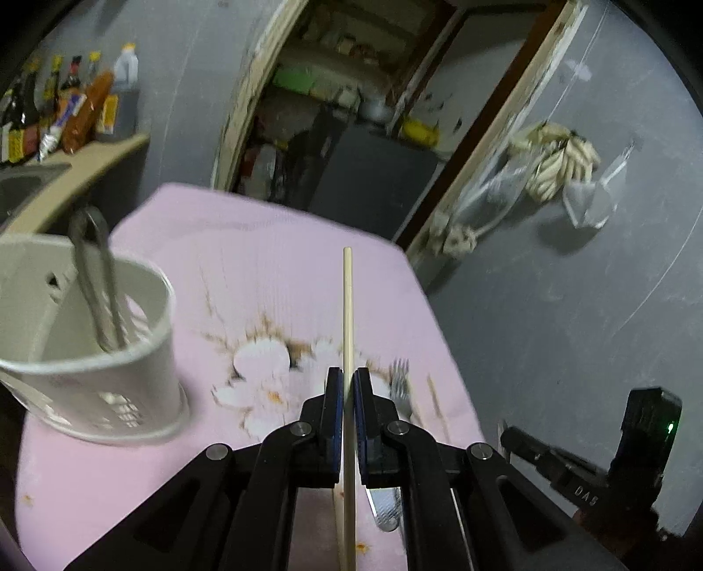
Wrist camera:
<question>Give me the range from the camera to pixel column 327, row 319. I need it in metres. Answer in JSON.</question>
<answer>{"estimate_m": 0.307}</answer>
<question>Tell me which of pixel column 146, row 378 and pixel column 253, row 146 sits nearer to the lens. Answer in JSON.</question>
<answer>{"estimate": "pixel column 146, row 378"}</answer>
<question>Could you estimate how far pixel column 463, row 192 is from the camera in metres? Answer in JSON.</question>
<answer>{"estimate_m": 0.780}</answer>
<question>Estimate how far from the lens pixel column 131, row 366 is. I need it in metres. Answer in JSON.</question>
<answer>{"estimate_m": 0.075}</answer>
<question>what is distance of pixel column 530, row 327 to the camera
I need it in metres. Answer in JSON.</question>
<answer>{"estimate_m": 0.632}</answer>
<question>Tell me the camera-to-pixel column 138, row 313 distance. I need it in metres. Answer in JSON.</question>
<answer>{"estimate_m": 0.118}</answer>
